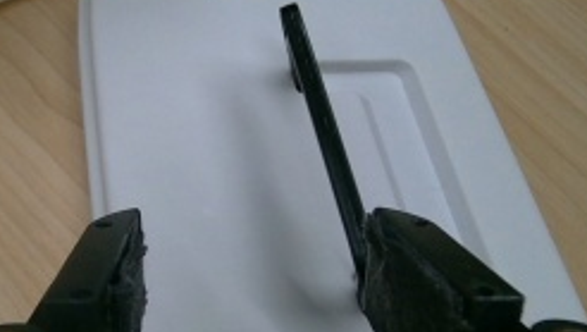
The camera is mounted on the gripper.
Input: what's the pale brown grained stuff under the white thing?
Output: It's a wood or wood-look surface, like a tabletop.
Input: Please report the distance between the lens and the spot at pixel column 137, row 115. In meters, please. A rough figure will do. Number only.
Output: 0.19
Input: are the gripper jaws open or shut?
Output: open
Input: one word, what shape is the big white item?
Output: rectangular
